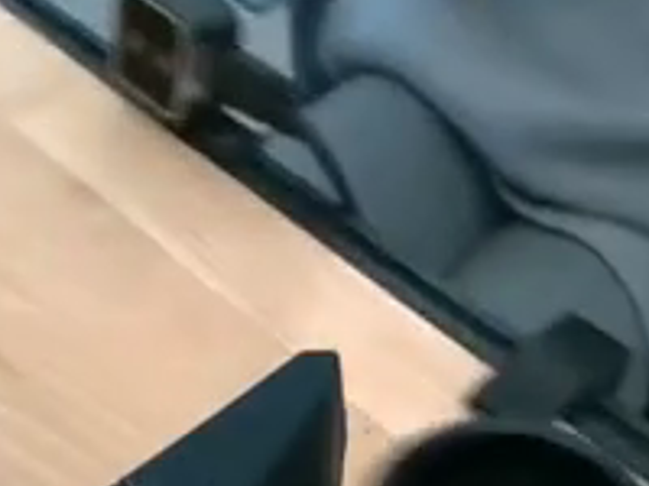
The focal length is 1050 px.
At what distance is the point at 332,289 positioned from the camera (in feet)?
1.225

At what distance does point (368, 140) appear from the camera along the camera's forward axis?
74.2cm

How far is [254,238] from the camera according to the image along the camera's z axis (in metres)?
0.388

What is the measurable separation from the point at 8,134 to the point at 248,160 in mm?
92

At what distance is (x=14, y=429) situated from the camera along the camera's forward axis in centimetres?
31.7

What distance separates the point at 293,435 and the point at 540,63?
664 mm

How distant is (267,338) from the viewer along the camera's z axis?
35.3 centimetres

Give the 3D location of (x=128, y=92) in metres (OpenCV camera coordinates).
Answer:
(-0.079, -0.062, 0.439)

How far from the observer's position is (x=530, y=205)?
72.9cm

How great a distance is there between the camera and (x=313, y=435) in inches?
3.46

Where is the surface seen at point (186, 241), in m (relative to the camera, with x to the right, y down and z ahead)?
(-0.048, -0.001, 0.384)

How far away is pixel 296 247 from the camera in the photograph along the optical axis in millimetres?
387

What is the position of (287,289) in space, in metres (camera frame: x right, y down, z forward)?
(-0.012, 0.016, 0.371)

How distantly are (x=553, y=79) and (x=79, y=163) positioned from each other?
0.397m

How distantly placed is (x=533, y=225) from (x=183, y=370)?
17.06 inches

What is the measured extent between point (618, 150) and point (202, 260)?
1.253 feet

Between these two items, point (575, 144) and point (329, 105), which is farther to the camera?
point (329, 105)

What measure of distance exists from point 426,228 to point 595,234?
0.379ft

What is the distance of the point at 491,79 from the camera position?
0.727 meters
